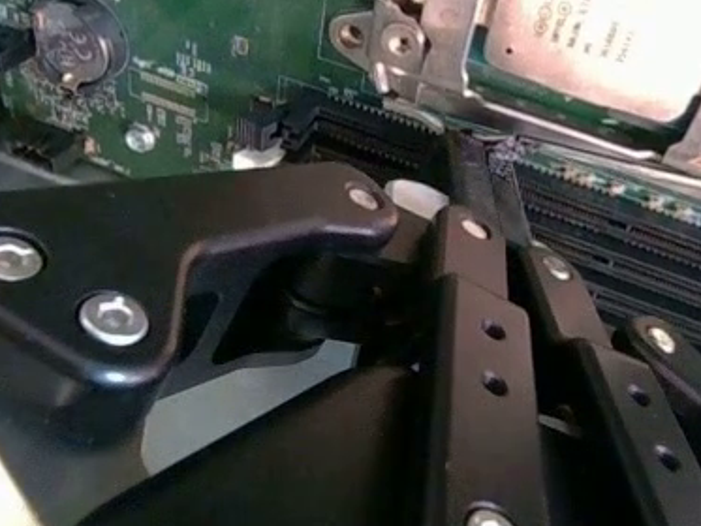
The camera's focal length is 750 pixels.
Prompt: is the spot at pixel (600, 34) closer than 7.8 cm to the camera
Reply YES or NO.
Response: NO

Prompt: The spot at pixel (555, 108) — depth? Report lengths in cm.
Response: The camera is 14.4 cm from the spot at pixel (555, 108).

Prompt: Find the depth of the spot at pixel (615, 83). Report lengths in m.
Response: Roughly 0.128 m.

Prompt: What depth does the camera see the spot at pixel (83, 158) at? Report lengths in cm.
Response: Somewhere near 21.0 cm.

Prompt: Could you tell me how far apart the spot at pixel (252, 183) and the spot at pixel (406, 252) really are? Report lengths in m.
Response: It comes to 0.025 m.

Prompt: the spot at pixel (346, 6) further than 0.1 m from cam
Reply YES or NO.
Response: YES

